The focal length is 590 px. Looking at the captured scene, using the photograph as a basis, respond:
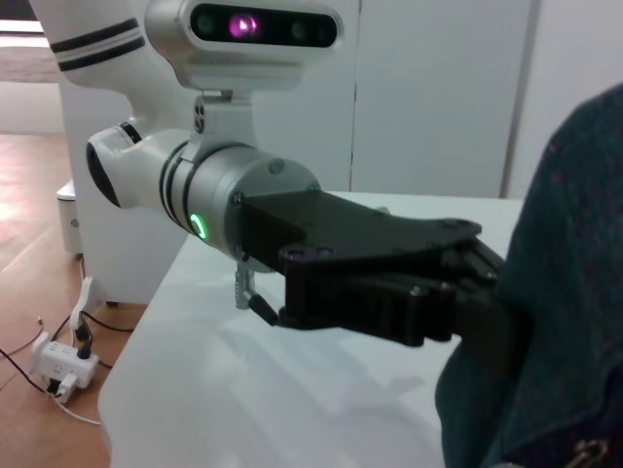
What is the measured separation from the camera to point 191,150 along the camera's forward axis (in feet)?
1.017

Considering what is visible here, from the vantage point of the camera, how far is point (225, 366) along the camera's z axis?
38.1 centimetres

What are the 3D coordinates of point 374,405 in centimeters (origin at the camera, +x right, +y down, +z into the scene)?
(3.4, 10.2, 35.6)

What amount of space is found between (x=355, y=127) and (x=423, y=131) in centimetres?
14.8

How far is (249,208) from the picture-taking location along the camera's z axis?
0.256 m

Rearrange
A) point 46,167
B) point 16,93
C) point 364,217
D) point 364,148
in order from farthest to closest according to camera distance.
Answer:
point 16,93 → point 46,167 → point 364,148 → point 364,217

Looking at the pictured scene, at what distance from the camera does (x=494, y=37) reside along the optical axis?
117.0 centimetres

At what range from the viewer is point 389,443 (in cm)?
32.8

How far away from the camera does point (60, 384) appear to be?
4.606 feet

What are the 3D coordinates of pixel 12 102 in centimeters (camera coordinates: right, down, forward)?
(-174.7, -76.0, 339.8)

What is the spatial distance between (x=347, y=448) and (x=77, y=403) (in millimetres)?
1277

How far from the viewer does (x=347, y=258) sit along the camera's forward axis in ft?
0.607

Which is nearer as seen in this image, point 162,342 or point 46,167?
point 162,342

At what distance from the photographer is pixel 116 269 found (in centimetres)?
161.7

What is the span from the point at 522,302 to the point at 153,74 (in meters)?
0.315

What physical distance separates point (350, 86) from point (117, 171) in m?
0.943

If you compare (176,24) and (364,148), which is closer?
(176,24)

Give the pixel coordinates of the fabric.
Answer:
(565, 293)
